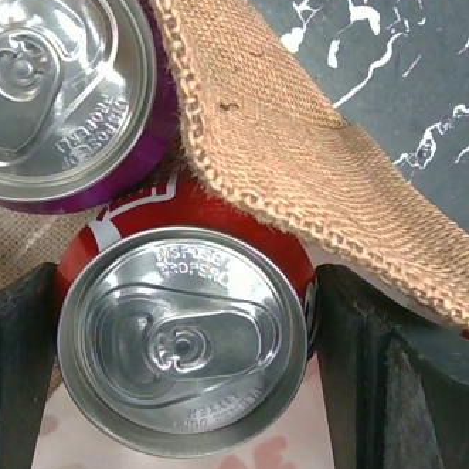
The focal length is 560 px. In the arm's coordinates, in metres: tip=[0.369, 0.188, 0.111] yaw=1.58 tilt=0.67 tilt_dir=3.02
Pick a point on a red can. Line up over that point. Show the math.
Red can: at (182, 340)
Spot straight below the gripper: (191, 273)
Offset right in the picture ≈ -0.004 m
Offset up in the picture ≈ -0.006 m
Picture right, in the arm's axes = (cos(yaw), sin(yaw)) = (cos(1.58), sin(1.58)) = (-0.009, 1.000)
Picture up, in the arm's axes = (-sin(yaw), cos(yaw)) = (-1.000, -0.009)
Move = offset right * picture right + offset up * picture up = -0.004 * (-0.009, 1.000) + (-0.006) * (-1.000, -0.009) = (0.006, -0.004) m
Goal = tip + move = (0.369, 0.188) + (0.006, -0.004) = (0.375, 0.184) m
Length of the move = sqrt(0.006^2 + (-0.004)^2) = 0.007 m
Lined up already (within 0.02 m)? 0.007 < 0.02, so yes
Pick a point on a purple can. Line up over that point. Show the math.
Purple can: at (20, 64)
Spot straight below the gripper: (191, 273)
Offset right in the picture ≈ -0.036 m
Offset up in the picture ≈ 0.053 m
Picture right, in the arm's axes = (cos(yaw), sin(yaw)) = (cos(1.58), sin(1.58)) = (-0.009, 1.000)
Picture up, in the arm's axes = (-sin(yaw), cos(yaw)) = (-1.000, -0.009)
Move = offset right * picture right + offset up * picture up = -0.036 * (-0.009, 1.000) + 0.053 * (-1.000, -0.009) = (-0.053, -0.036) m
Goal = tip + move = (0.369, 0.188) + (-0.053, -0.036) = (0.316, 0.152) m
Length of the move = sqrt((-0.053)^2 + (-0.036)^2) = 0.064 m
Lined up already (within 0.02 m)? 0.064 >= 0.02, so no
